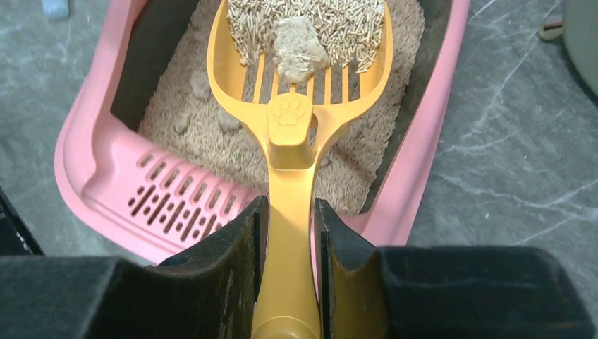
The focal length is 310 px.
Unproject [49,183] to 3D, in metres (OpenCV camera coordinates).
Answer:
(-0.250, 0.016, 0.296)

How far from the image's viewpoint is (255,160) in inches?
11.41

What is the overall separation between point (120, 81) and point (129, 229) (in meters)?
0.113

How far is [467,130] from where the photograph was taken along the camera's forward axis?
313 millimetres

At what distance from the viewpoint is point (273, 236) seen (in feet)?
0.412

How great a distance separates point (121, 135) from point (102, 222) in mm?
67

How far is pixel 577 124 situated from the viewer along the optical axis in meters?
0.316

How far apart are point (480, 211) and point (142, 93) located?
343 mm

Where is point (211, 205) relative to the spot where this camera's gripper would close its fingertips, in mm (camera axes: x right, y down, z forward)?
(-64, 9, 79)

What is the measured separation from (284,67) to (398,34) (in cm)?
18.6

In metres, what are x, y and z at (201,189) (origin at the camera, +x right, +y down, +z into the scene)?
(-0.078, 0.016, 0.231)

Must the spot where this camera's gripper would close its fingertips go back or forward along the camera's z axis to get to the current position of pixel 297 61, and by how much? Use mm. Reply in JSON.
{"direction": "forward", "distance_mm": 34}

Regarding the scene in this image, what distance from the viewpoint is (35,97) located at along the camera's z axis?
313 millimetres

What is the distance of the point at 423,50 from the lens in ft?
0.970

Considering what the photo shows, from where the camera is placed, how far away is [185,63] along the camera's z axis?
304 millimetres

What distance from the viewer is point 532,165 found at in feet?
1.007

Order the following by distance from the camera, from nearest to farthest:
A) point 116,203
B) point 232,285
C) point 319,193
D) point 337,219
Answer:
point 232,285 < point 337,219 < point 116,203 < point 319,193

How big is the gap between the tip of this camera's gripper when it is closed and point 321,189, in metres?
0.137

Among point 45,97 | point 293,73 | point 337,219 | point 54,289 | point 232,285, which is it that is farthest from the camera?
point 45,97

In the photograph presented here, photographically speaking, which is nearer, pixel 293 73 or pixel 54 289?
pixel 54 289

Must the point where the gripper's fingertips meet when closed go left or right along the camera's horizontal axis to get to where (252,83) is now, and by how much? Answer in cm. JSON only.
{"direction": "left", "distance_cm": 2.7}

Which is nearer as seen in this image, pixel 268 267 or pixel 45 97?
pixel 268 267

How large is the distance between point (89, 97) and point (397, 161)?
0.738 ft

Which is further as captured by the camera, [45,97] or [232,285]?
[45,97]

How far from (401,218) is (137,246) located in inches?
7.45

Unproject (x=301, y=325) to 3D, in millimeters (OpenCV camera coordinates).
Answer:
(-1, 58, 112)

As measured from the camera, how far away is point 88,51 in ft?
1.063
